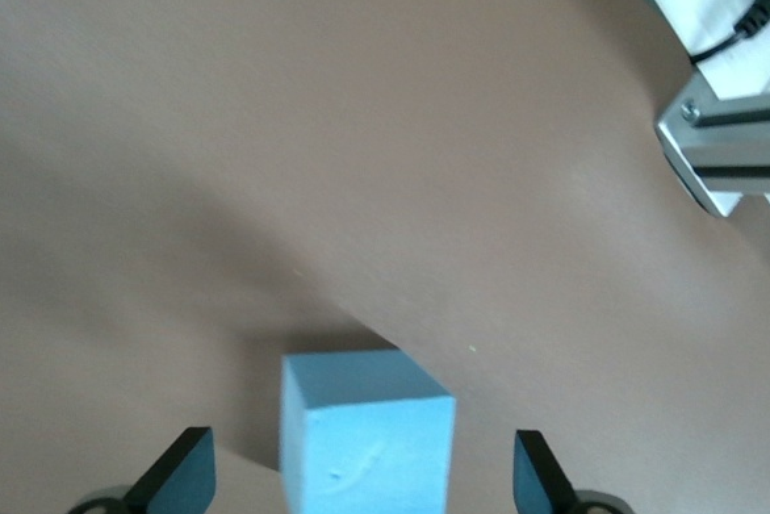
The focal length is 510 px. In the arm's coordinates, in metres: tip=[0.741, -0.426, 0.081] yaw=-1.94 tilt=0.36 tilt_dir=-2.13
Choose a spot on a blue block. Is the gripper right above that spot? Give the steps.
Blue block: at (367, 418)
Going straight down, the gripper lands at: (342, 423)
Error right in the image ≈ 0.009 m
Error up in the image ≈ 0.000 m
Image right, in the arm's axes = (cos(yaw), sin(yaw)) = (cos(-1.94), sin(-1.94)) = (-0.361, -0.933)
Image up, in the arm's axes = (-sin(yaw), cos(yaw)) = (0.933, -0.361)
Move = error right · image right + error up · image up = 0.009 · (-0.361, -0.933) + 0.000 · (0.933, -0.361) = (-0.003, -0.008) m
New position = tip + move = (0.741, -0.426) + (-0.003, -0.008) = (0.738, -0.434) m
Distance to move = √((-0.003)² + (-0.008)²) = 0.009 m
Lined up (within 0.02 m)? 0.009 < 0.02, so yes
